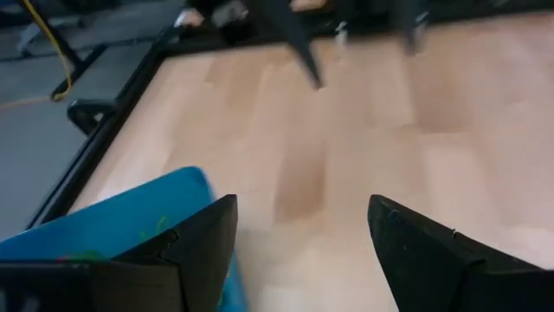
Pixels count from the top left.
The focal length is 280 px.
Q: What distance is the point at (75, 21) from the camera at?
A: ~300.8 cm
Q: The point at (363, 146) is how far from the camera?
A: ~28.6 cm
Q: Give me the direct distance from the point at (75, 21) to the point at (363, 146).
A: ~385.8 cm
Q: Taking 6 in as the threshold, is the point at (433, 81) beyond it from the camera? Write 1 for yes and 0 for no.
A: 1
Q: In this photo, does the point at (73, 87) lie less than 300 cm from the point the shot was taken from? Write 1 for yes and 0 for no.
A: 1
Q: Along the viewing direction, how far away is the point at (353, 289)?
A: ~20.8 cm
